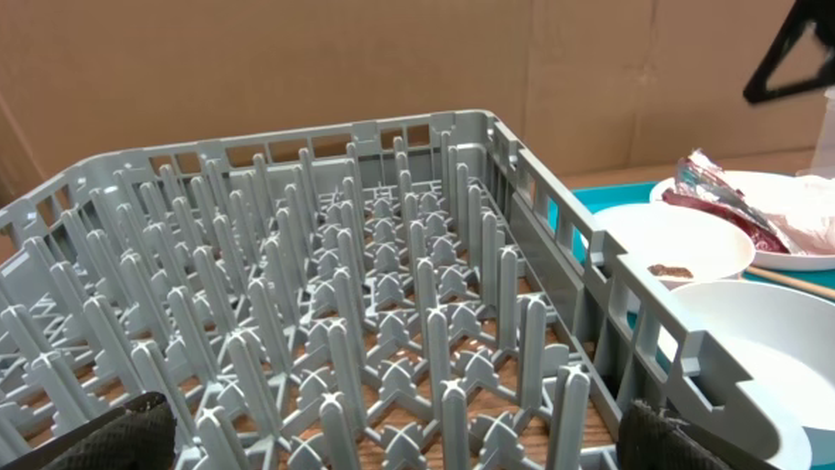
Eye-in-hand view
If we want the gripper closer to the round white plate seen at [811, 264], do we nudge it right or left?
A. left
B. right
B. right
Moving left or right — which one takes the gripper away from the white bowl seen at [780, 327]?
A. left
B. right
A. left
